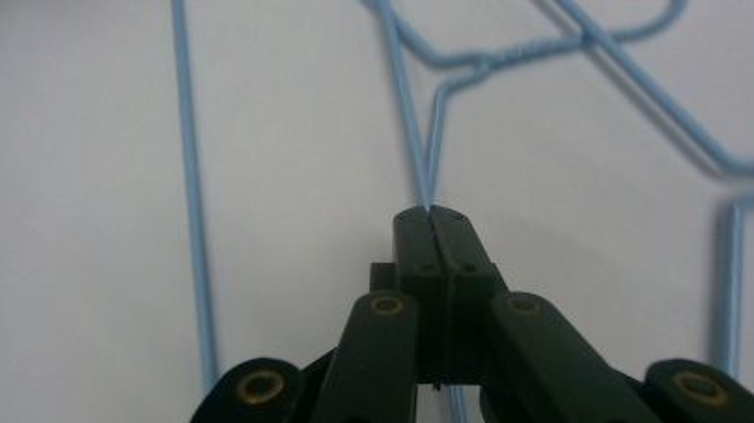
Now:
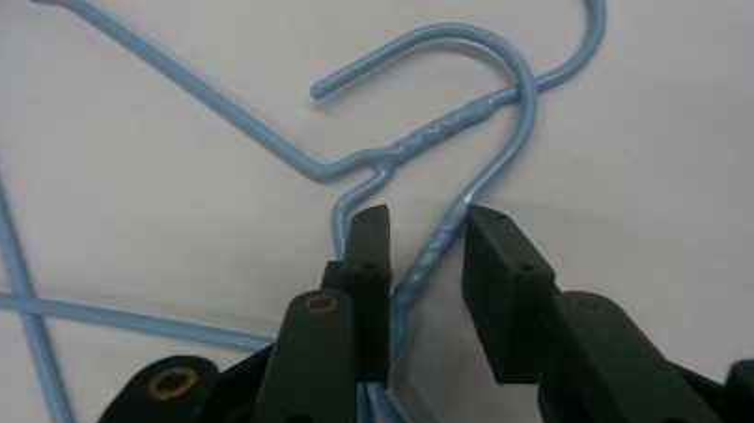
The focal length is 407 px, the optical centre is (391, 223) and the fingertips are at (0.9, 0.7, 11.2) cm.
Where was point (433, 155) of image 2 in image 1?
[523, 66]
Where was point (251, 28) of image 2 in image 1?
out of view
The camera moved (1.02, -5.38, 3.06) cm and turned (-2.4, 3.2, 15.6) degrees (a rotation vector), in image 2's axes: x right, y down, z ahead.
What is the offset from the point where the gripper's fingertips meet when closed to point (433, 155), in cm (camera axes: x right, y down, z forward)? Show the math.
Match in image 1: (523, 66)
Lens distortion: small
Corrected for the turn = (523, 66) rotated by (2.4, -3.2, -15.6) degrees = (452, 21)
Shift in y = 21 - 155 = -134 px
Pixels from centre = 21 - 223 = -202 px
Depth = (focal length * move down - pixels from centre * move ahead) / shift = (407 * (-5.38) - (-202) * 3.06) / (-134) = (-2189.66 - (-618.12)) / (-134) = -1571.54 / (-134) = 11.7 cm
Right of the camera = (x - centre x) * depth / focal length = (433 - 391) * 11.7 / 407 = 1.2 cm
Down from the camera = (y - centre y) * depth / focal length = (155 - 223) * 11.7 / 407 = -2.0 cm
From the fingertips = (right, down, depth) - fingertips = (1.2, -2.0, 11.7) - (0.9, 0.7, 11.2) = (0.3, -2.7, 0.5) cm
If I closed now, would that point be between the fingertips? no
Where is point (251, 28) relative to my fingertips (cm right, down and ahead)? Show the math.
Match in image 1: out of view, so can't triangulate
Depth ≈ 13.4 cm
Right of the camera = (x - centre x) * depth / focal length = (251 - 391) * 13.4 / 407 = -4.6 cm
Down from the camera = (y - centre y) * depth / focal length = (28 - 223) * 13.4 / 407 = -6.4 cm
From the fingertips = (right, down, depth) - fingertips = (-4.6, -6.4, 13.4) - (0.9, 0.7, 11.2) = (-5.5, -7.1, 2.2) cm
If I closed now, would that point be between the fingertips? no
